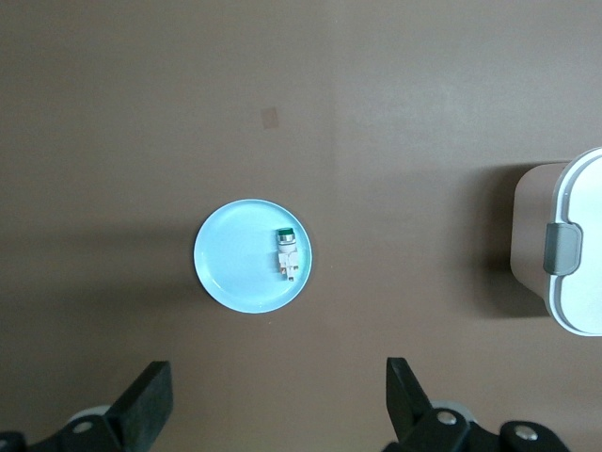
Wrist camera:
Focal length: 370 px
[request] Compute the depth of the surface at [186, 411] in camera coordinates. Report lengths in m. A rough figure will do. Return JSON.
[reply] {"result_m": 0.64}
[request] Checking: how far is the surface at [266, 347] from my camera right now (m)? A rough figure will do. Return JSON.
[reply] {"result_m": 0.62}
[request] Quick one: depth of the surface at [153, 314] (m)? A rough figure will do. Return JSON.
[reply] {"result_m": 0.60}
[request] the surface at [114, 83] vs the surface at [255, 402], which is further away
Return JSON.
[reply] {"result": "surface at [255, 402]"}
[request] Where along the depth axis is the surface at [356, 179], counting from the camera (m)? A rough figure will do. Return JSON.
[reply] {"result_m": 0.57}
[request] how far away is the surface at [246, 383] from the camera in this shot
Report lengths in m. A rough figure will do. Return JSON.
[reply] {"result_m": 0.63}
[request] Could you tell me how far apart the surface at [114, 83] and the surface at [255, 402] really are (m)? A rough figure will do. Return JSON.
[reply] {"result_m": 0.56}
